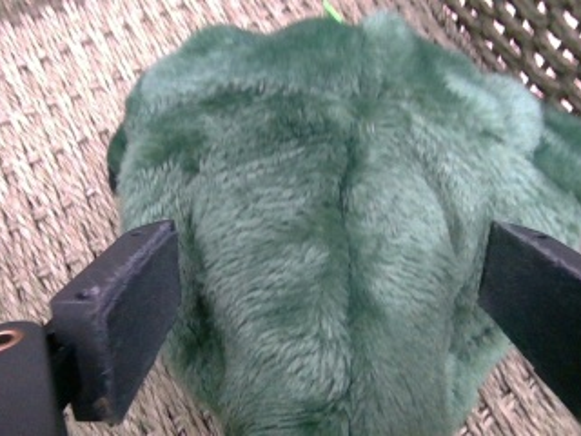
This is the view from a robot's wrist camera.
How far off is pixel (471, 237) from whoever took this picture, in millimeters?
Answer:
95 mm from the camera.
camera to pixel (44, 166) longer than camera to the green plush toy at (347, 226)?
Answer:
yep
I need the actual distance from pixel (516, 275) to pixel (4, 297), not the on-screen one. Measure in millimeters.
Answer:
Around 184 mm, point to point.
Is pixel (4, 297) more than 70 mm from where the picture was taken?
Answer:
yep
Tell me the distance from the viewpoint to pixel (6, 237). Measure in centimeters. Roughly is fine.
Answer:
17 cm or so.
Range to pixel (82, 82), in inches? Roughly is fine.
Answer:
7 in, roughly.
